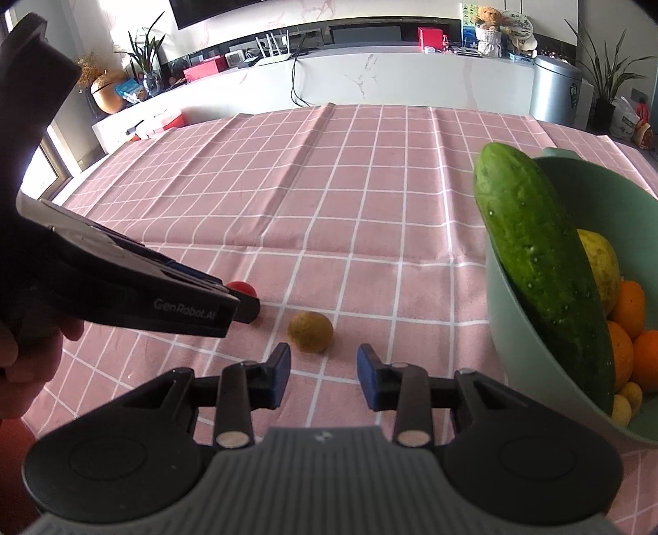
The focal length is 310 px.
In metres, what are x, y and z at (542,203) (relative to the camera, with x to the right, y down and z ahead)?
(0.077, -0.026, 0.087)

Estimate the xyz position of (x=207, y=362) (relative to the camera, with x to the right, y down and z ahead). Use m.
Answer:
(-0.078, 0.057, 0.192)

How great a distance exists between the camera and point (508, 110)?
1.206m

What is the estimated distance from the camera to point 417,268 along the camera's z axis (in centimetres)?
21.4

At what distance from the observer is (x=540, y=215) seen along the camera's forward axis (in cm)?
8.8

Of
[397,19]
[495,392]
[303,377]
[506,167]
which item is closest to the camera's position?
[495,392]

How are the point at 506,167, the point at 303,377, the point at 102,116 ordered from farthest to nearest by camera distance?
the point at 102,116
the point at 303,377
the point at 506,167

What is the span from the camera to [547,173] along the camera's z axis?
158 mm

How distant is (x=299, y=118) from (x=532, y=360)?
1.476ft

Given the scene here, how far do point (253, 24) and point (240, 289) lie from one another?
6.192 ft

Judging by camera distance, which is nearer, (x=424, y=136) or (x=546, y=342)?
(x=546, y=342)

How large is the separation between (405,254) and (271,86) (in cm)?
159.9

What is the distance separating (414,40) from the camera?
128.4 centimetres

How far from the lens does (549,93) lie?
89.6cm

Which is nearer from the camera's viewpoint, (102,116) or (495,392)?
(495,392)

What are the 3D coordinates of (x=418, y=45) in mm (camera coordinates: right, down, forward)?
(503, -1250, 1251)

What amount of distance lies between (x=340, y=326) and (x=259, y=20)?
75.03 inches

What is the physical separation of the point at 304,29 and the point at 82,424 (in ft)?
6.283

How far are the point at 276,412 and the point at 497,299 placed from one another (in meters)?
0.132

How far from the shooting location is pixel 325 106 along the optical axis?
0.435 m

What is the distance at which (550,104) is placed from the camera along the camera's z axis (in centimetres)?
93.3

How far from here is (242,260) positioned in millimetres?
249

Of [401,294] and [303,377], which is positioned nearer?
[303,377]
